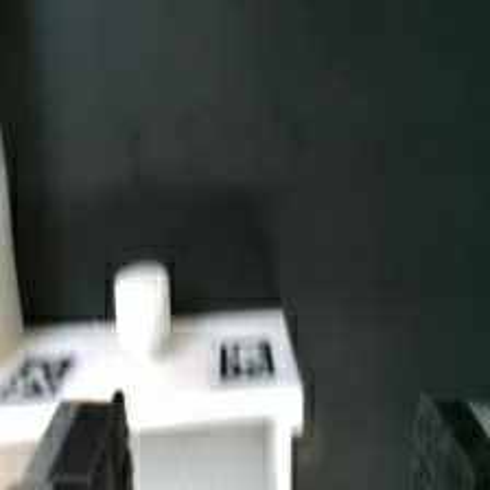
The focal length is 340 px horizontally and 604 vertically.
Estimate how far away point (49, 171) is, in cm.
14.1
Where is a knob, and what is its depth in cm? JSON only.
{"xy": [141, 307], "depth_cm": 12.3}
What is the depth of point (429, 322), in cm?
16.2
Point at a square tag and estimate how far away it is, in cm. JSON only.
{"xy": [246, 359], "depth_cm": 12.9}
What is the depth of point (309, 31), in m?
0.139
